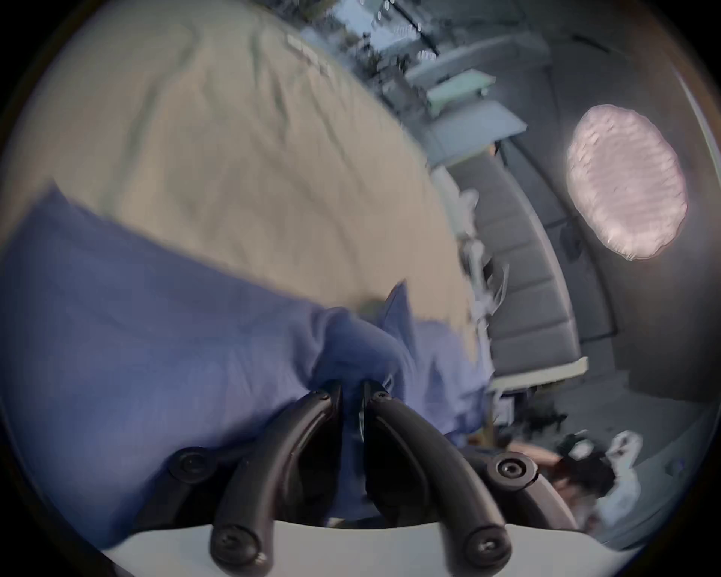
Quick check: how far is the spot at pixel (x=318, y=255) from the spot at pixel (x=546, y=252)?
(A) 426 millimeters
(B) 1864 millimeters
(C) 3900 millimeters
(D) 891 millimeters
Answer: (D)
How far back from the lens is the spot at pixel (x=546, y=252)?
(A) 419 millimeters
(B) 614 millimeters
Answer: (B)
Please determine whether the spot at pixel (x=432, y=172) is closer to the camera than the spot at pixel (x=486, y=141).
(A) Yes
(B) No
Answer: (A)
Quick one: the spot at pixel (x=426, y=263) or the spot at pixel (x=318, y=255), which is farther out from the camera?
(A) the spot at pixel (x=318, y=255)
(B) the spot at pixel (x=426, y=263)
Answer: (B)
Can you tell me whether the spot at pixel (x=503, y=127) or the spot at pixel (x=507, y=358) is closer to the camera?
(A) the spot at pixel (x=503, y=127)
(B) the spot at pixel (x=507, y=358)
Answer: (B)
Could you work out the distance between the spot at pixel (x=486, y=141) and the spot at pixel (x=503, y=127)?
(A) 720 millimeters
(B) 1309 millimeters
(C) 218 millimeters
(D) 396 millimeters
Answer: (D)
